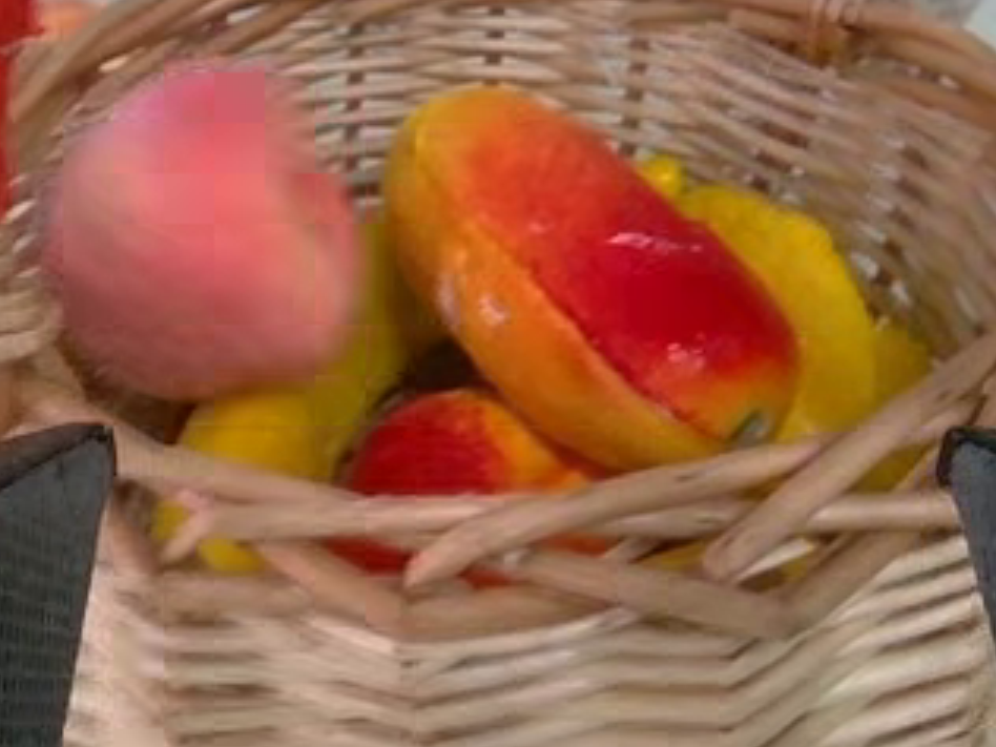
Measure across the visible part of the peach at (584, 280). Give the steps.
Actual span ≈ 4.4 cm
Opposite edges: (486, 379), (664, 200)
Span in pixels = √((664 - 486)² + (379 - 200)²) = 252 px
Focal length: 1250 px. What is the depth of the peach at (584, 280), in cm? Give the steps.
Depth = focal length · actual span / span in pixels = 1250 · 4.4 / 252 = 21.8 cm
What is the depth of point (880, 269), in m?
0.249
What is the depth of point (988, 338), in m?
0.152
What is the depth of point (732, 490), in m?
0.134
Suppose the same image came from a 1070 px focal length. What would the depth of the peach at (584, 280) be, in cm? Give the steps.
Depth = focal length · actual span / span in pixels = 1070 · 4.4 / 252 = 18.7 cm
